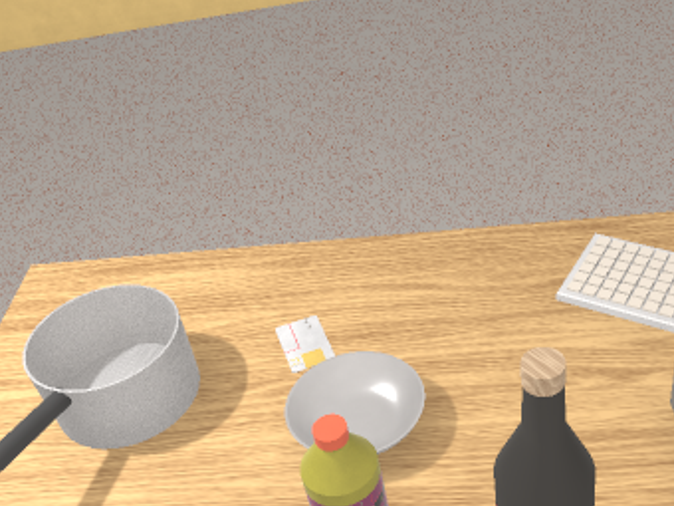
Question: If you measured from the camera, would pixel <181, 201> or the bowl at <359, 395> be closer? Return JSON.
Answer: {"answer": "bowl at <359, 395>"}

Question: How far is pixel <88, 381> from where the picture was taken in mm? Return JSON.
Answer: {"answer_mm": 1062}

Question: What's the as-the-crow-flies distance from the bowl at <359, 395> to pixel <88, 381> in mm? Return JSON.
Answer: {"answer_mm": 333}

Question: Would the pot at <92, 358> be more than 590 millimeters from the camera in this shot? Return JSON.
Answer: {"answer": true}

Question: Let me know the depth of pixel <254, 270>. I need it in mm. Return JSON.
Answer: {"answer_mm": 1187}

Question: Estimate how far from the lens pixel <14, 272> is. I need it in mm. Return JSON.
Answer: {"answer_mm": 2523}

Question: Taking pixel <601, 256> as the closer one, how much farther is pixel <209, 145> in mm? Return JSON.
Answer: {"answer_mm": 1848}

